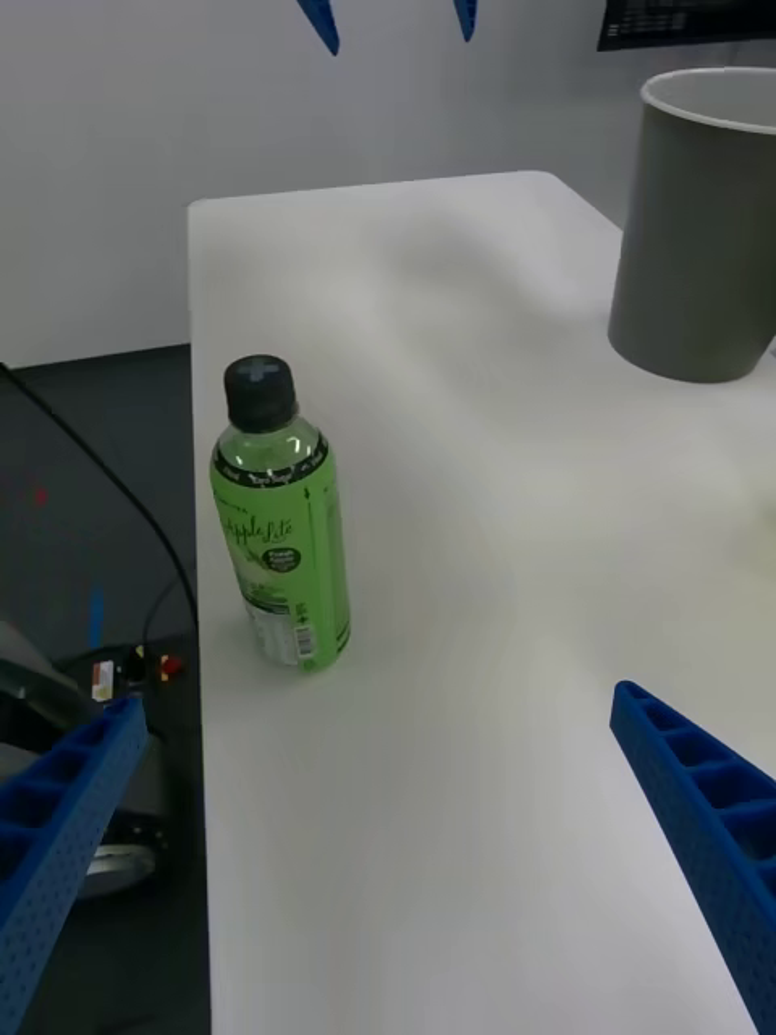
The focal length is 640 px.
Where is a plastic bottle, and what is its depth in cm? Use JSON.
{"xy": [274, 487], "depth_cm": 29.0}
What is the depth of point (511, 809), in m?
0.345
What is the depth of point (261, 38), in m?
1.511
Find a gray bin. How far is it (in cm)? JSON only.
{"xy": [695, 275], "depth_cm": 55.4}
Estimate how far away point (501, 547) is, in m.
0.480
